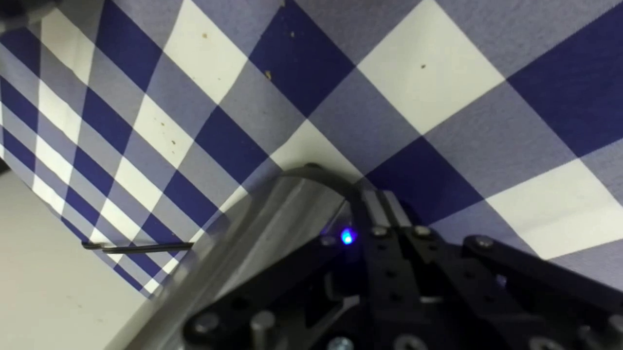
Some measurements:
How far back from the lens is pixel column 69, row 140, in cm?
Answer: roughly 33.1 cm
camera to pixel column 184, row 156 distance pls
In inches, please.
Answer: roughly 10.5 in
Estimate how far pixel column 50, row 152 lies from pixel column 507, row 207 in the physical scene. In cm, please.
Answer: roughly 41.1 cm
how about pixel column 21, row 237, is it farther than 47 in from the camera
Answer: no
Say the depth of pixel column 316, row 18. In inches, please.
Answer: roughly 6.4 in
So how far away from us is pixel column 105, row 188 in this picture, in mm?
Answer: roughly 355 mm
